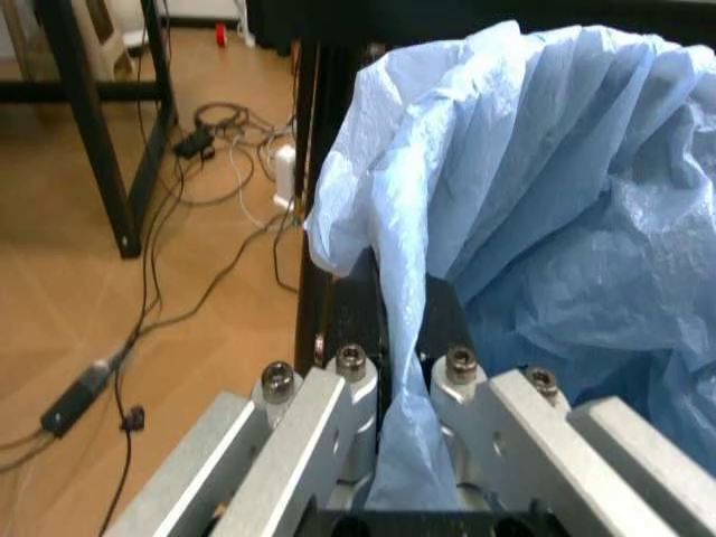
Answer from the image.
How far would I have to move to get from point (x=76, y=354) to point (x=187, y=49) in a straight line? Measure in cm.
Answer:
About 176 cm apart.
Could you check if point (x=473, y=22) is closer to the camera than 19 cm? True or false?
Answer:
False
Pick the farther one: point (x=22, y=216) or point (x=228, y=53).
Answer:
Point (x=228, y=53) lies farther out.
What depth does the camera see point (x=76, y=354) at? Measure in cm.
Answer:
94 cm, roughly.
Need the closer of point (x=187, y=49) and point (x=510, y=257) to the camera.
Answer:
The nearer one is point (x=510, y=257).
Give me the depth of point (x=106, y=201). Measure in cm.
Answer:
It's 103 cm away.
